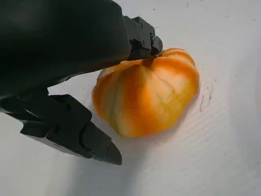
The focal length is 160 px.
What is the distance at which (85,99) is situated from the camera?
221 millimetres

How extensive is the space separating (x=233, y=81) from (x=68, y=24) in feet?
0.539

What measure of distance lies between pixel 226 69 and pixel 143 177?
14.1 centimetres

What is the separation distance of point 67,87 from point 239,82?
0.745 ft

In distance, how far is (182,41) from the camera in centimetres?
21.8

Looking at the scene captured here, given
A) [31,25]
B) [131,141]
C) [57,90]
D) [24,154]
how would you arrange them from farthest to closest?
[57,90] → [24,154] → [131,141] → [31,25]

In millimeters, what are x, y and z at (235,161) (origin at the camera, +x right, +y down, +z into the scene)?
(82, 50, 126)

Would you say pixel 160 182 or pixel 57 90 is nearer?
pixel 160 182

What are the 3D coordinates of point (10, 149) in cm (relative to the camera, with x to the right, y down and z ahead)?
(-16.6, 7.0, 21.6)

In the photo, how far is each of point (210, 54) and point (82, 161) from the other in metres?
0.191

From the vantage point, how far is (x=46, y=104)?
0.253ft

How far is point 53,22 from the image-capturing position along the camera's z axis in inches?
2.23

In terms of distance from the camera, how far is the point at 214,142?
13.9 centimetres

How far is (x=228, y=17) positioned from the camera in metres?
0.213

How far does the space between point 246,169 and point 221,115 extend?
48 millimetres

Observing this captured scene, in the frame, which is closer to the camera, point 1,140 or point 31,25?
point 31,25

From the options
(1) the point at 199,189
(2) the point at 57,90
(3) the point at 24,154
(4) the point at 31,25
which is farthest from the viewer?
(2) the point at 57,90

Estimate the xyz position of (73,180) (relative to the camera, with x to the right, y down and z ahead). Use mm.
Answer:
(-61, 84, 163)

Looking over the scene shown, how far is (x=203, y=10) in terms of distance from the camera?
0.778ft

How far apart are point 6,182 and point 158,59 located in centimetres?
22.3

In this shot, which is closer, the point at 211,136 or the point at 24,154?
the point at 211,136

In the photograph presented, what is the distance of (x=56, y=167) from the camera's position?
0.581 ft

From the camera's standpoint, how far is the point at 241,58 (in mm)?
174
